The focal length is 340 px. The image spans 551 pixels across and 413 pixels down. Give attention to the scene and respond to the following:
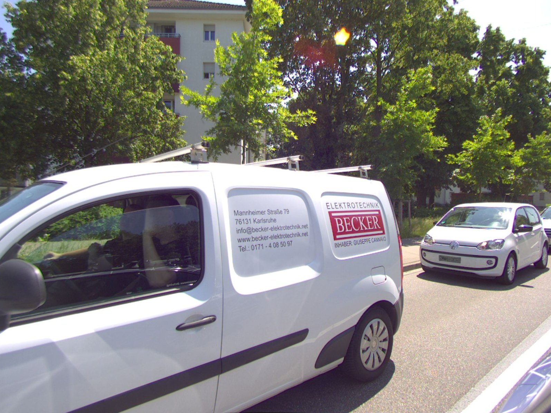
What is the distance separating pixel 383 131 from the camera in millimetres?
13738

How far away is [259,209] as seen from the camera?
2310 mm

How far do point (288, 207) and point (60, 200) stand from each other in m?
1.42

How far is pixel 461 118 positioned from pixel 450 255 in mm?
24584

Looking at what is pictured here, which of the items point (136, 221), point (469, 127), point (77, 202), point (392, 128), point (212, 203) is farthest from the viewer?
point (469, 127)

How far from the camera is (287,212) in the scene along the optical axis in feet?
7.93

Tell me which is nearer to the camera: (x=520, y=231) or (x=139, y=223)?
(x=139, y=223)

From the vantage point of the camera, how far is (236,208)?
216 centimetres

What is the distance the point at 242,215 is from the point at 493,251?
19.1 ft

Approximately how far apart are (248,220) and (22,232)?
1174 mm

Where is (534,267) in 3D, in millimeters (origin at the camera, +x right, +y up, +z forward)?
(5744, -1312, 7773)

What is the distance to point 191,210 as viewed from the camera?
7.13 feet

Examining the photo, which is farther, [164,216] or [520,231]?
[520,231]

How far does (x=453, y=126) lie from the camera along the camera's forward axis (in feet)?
78.9

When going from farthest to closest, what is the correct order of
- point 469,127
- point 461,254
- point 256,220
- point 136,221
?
point 469,127 > point 461,254 > point 256,220 > point 136,221

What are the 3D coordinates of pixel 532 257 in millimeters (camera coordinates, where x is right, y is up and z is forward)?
(5209, -1001, 7114)

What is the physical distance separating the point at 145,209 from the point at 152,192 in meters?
0.10

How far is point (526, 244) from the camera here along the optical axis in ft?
22.3

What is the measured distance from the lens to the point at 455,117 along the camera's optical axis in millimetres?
24229

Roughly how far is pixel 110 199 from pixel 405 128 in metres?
13.6

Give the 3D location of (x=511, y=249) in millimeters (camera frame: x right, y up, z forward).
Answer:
(4225, -748, 6277)

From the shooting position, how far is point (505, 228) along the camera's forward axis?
21.5ft

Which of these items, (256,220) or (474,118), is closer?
(256,220)
